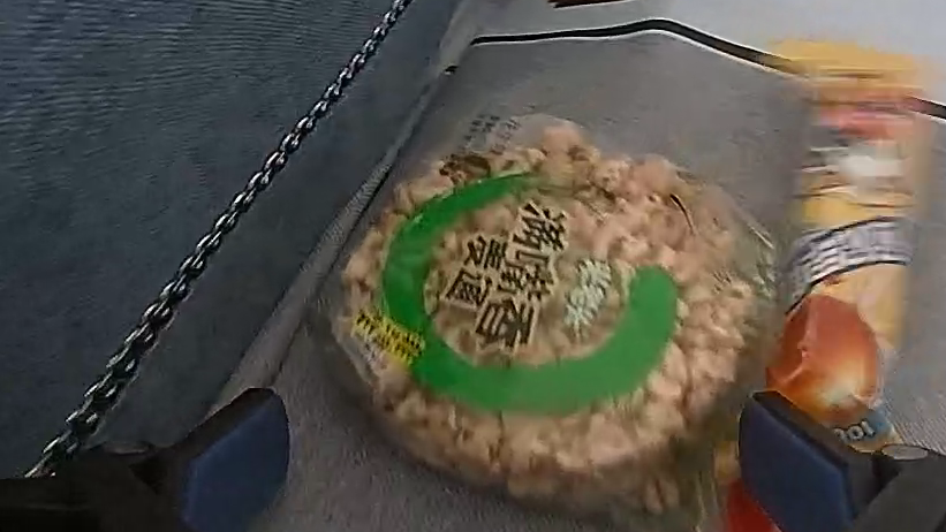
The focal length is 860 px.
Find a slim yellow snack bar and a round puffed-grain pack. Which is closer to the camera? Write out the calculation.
Slim yellow snack bar: pixel (861, 183), depth: about 17.9 cm
Round puffed-grain pack: pixel (553, 309), depth: about 15.8 cm
Depths: 15.8 < 17.9
Closer to the camera: round puffed-grain pack
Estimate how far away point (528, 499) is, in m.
0.160
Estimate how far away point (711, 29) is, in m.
0.257
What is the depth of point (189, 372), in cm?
15.7
